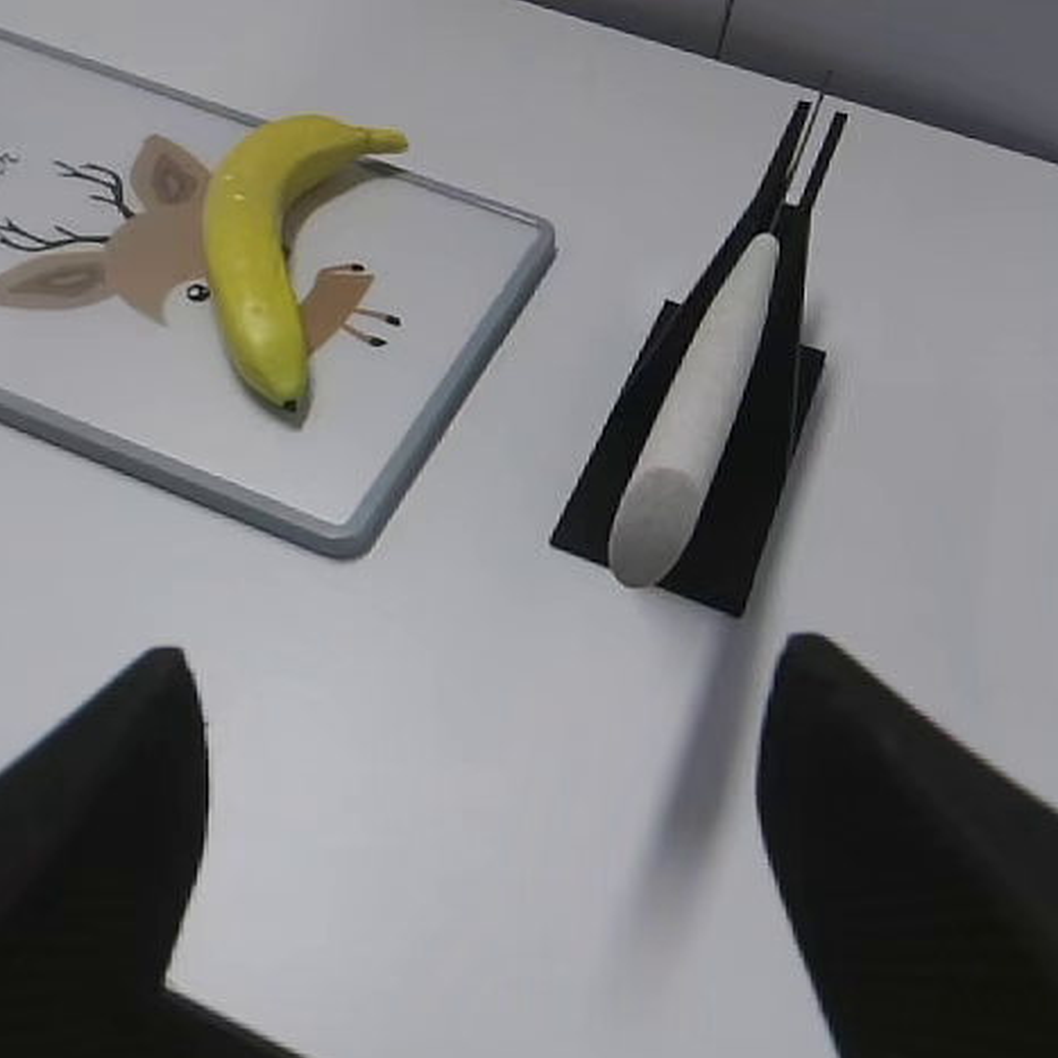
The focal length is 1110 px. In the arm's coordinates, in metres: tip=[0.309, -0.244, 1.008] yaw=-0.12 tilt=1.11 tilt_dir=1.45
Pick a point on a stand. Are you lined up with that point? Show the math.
Stand: pixel (757, 485)
Spot straight below the gripper: below the image
Offset right in the image ≈ 0.112 m
Offset up in the image ≈ 0.230 m
Image right, in the arm's axes = (cos(yaw), sin(yaw)) = (cos(-0.12), sin(-0.12)) = (0.993, -0.120)
Image up, in the arm's axes = (-sin(yaw), cos(yaw)) = (0.120, 0.993)
Move = offset right × image right + offset up × image up = 0.112 × (0.993, -0.120) + 0.230 × (0.120, 0.993) = (0.139, 0.215) m
New position = tip + move = (0.309, -0.244) + (0.139, 0.215) = (0.448, -0.029) m
Distance to move = √(0.139² + 0.215²) = 0.256 m
Lined up (within 0.02 m)? 0.256 ≥ 0.02, so no
